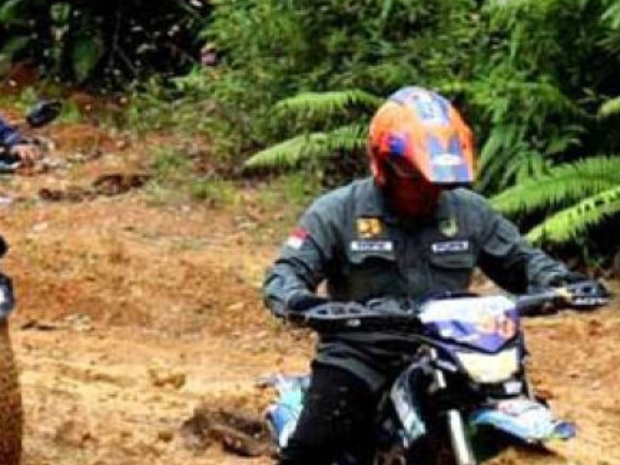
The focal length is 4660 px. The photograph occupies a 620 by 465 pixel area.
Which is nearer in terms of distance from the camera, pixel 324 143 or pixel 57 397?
pixel 57 397

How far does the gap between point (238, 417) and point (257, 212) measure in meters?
9.96

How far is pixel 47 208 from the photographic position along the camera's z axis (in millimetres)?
31763

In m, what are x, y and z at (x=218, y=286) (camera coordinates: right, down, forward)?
(-0.53, 0.32, 27.04)

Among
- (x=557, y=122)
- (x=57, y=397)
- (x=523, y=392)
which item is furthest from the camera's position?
(x=557, y=122)

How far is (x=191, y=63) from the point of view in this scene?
3569 centimetres

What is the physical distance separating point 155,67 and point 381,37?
700 centimetres

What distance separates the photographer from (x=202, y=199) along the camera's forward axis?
1236 inches

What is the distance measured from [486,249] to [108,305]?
1197 cm

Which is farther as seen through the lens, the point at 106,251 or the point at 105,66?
the point at 105,66

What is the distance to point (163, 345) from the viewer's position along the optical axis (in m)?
25.3

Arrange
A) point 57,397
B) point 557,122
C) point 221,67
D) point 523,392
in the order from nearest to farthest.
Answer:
1. point 523,392
2. point 57,397
3. point 557,122
4. point 221,67

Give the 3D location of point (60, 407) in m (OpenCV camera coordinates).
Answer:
(-1.16, 0.81, 21.62)

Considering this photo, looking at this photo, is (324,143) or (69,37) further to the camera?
(69,37)

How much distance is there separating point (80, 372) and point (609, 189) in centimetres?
393

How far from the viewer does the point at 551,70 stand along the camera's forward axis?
27.6m

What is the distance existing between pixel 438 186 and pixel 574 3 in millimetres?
12897

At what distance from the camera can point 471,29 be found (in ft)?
93.5

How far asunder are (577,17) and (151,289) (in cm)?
297

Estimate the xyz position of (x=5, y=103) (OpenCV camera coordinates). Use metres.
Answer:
(-2.42, -1.02, 37.01)

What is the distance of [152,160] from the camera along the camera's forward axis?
33.2 metres

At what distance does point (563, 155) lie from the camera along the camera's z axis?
2737 centimetres

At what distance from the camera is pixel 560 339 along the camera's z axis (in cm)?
2459
